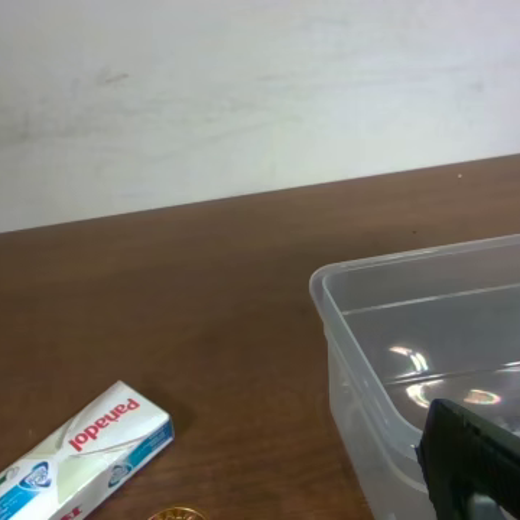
[INFO] claw alignment to the box at column 80, row 464: 7 cm to the left, then 14 cm down.
[INFO] approach-axis distance from fingertips to the box at column 80, row 464: 11 cm.
